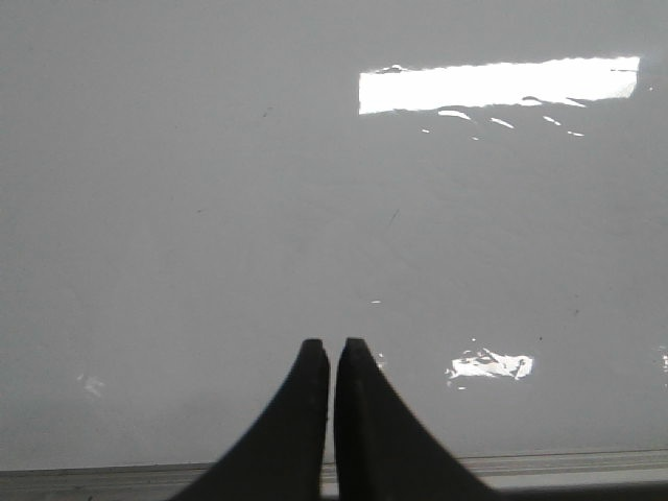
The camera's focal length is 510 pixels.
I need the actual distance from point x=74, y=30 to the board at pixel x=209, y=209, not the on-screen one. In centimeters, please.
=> 14.0 cm
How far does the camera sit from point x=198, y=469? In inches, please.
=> It's 9.9 in away.
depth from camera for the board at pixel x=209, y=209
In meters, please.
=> It's 0.285 m away.
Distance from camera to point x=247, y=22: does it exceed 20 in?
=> No.
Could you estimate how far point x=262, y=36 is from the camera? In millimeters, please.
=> 314 mm, roughly.
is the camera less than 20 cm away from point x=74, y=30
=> No.
